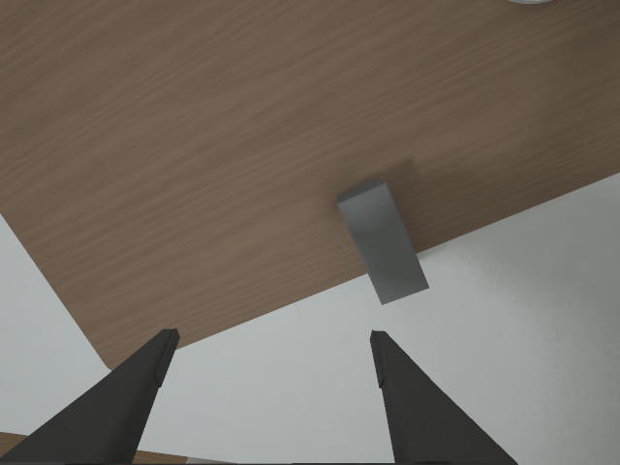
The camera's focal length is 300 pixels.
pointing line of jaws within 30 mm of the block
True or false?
False
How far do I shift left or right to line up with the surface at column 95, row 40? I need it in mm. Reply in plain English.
The TCP must translate sideways to align with the surface at column 95, row 40, by 144 mm to the left.
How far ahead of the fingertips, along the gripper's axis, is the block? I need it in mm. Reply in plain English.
Ignoring sideways offset, the block is ahead of the fingertips along the tool axis by 78 mm.
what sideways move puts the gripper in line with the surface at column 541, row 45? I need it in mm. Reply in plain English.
Compared with the fingertips, the surface at column 541, row 45 sits off to the side by 169 mm to the right.
